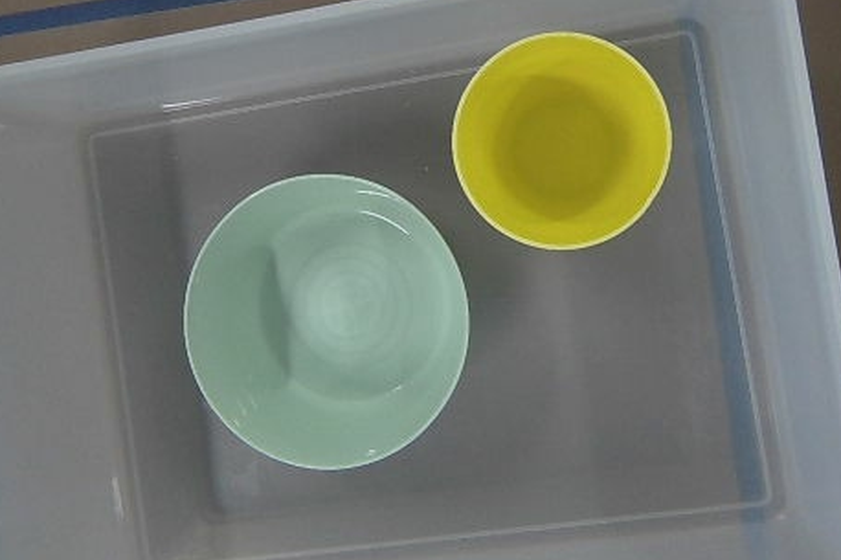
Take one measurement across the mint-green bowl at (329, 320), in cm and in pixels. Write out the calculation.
Real size ≈ 12.3 cm
Edge pixels: (326, 175), (326, 469)
Size in pixels = 469 - 175 = 294 px
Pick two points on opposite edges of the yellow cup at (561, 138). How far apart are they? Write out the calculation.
Real size ≈ 8.0 cm
Edge pixels: (561, 33), (561, 248)
Size in pixels = 248 - 33 = 215 px
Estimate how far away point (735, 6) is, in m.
0.328
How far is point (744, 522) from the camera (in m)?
0.374
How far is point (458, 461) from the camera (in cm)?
39.5
